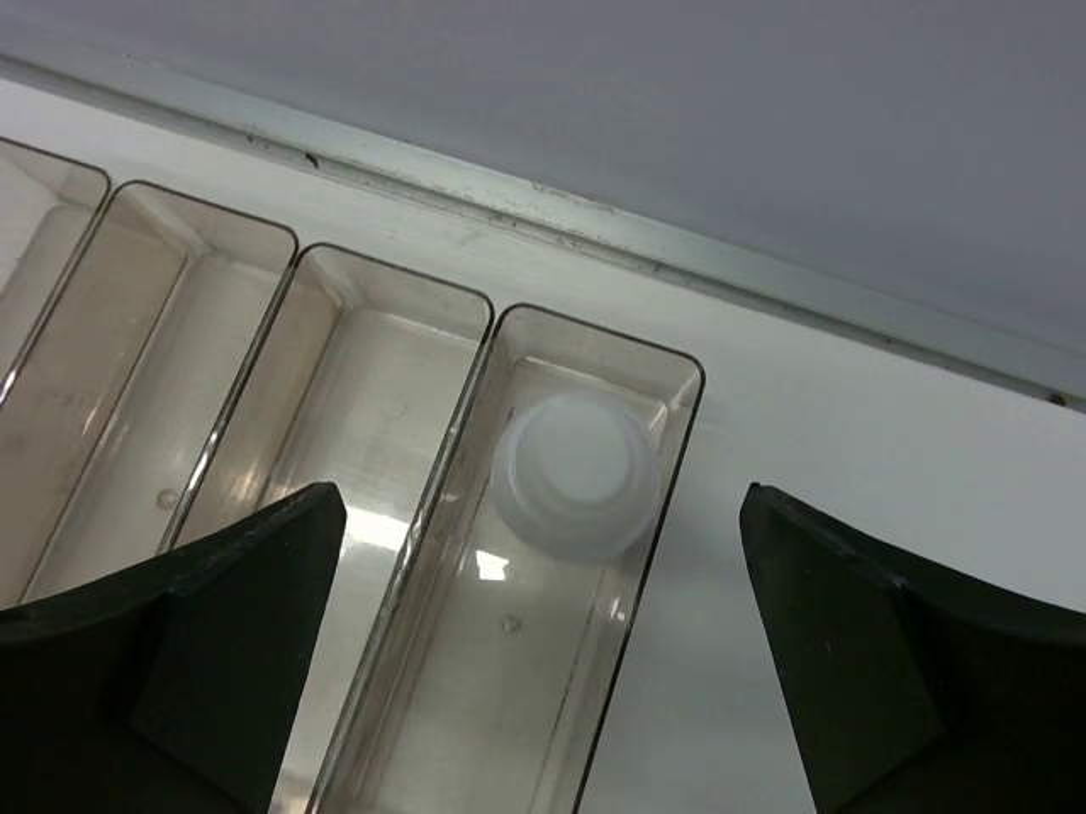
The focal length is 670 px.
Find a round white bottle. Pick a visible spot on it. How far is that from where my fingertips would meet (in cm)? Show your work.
Where the fingertips would meet: pixel (537, 498), depth ≈ 14.9 cm
Round white bottle: pixel (576, 473), depth ≈ 13.6 cm
Forward = object depth - fingertip depth = 13.6 - 14.9 = -1.3 cm
Right of the fingertips ≈ 0.8 cm
Down from the fingertips ≈ -0.7 cm
Straight-line distance = √(forward² + right² + down²) = √((-1.3)² + 0.8² + (-0.7)²) = 1.7 cm
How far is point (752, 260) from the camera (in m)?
0.333
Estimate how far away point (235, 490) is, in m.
0.264
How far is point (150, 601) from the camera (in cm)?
8.1
